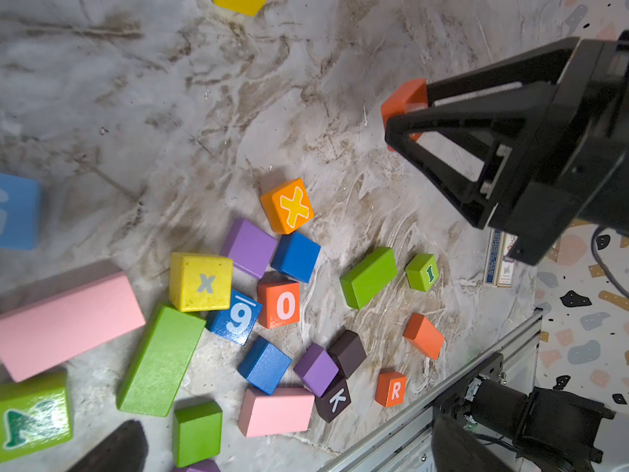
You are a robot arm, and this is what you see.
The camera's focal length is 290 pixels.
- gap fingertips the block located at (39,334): 129 mm.
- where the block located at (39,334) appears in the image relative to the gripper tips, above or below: Above.
